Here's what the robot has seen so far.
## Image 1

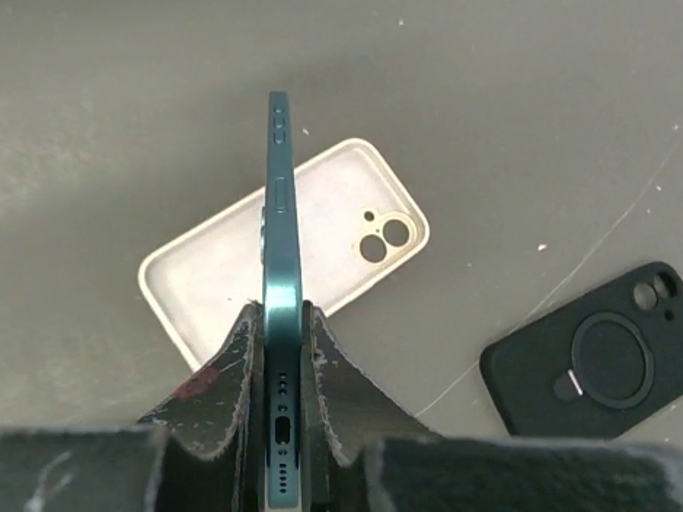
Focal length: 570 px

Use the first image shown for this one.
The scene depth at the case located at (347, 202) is 325 mm.
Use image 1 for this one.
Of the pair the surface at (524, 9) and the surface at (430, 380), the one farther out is the surface at (524, 9).
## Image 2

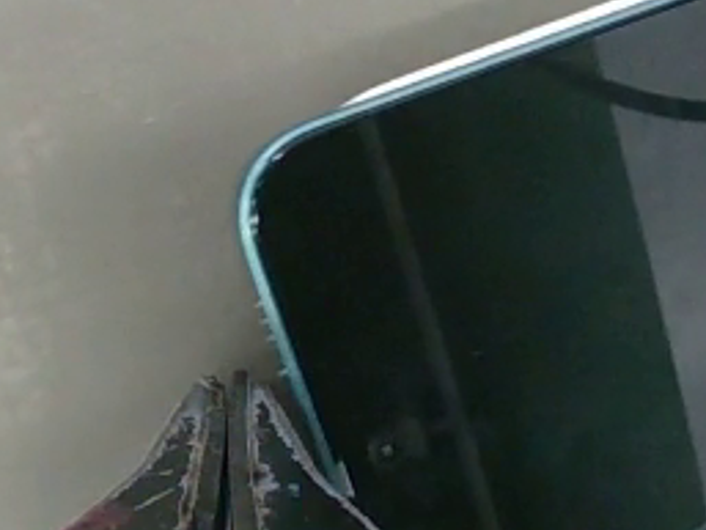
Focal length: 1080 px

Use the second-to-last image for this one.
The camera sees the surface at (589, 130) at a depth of 392 mm.
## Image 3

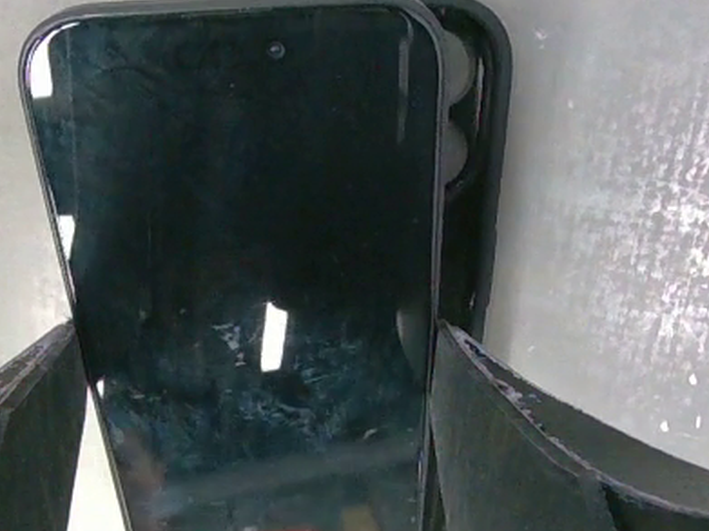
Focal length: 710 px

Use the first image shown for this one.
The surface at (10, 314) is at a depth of 262 mm.
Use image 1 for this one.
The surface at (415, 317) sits 322 mm from the camera.
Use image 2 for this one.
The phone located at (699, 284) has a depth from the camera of 162 mm.
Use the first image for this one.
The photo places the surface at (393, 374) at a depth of 310 mm.
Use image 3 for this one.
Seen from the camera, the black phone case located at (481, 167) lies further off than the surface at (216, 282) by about 24 mm.
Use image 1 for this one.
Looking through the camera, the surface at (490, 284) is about 341 mm away.
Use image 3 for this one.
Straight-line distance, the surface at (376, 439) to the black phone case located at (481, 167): 63 mm.
